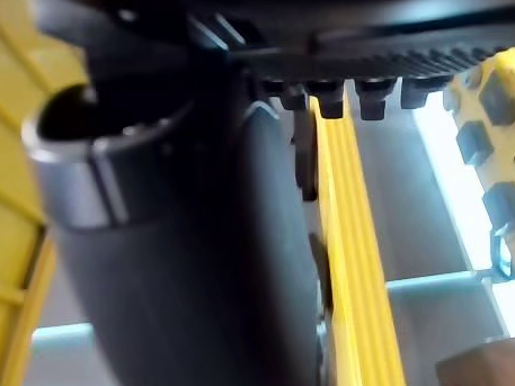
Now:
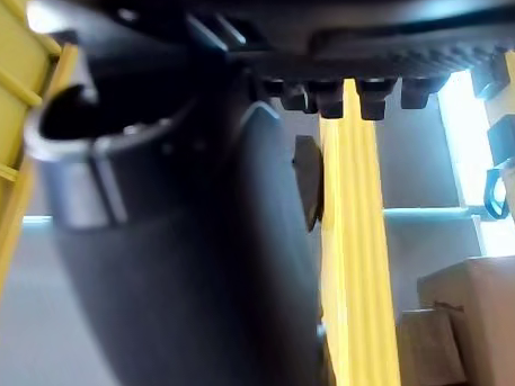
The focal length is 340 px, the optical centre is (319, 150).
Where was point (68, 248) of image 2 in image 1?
on the gripper
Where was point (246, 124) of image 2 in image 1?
on the gripper
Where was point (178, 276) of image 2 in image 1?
on the gripper
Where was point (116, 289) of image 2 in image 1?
on the gripper
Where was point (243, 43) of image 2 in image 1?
on the gripper
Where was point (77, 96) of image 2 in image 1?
on the gripper
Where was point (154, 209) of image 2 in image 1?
on the gripper
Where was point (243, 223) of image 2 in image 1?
on the gripper
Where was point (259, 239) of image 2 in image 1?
on the gripper
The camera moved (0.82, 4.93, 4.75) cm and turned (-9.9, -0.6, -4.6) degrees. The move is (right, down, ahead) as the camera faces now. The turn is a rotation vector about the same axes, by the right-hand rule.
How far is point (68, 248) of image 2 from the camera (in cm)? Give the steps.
Match in image 1: it moves with the camera, so can't triangulate
Depth by eye ≈ 5.1 cm
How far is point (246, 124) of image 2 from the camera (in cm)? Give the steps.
Match in image 1: it moves with the camera, so can't triangulate
Depth by eye ≈ 6.8 cm
